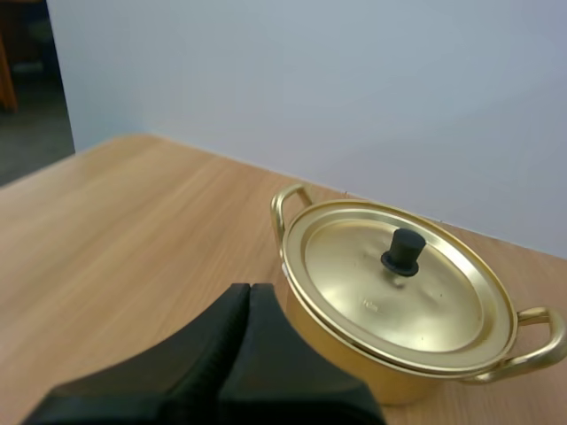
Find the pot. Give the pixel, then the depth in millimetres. (372, 372), 205 mm
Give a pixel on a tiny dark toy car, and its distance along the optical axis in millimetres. Not visible.
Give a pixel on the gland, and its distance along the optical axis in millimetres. Not found.
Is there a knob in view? Yes.
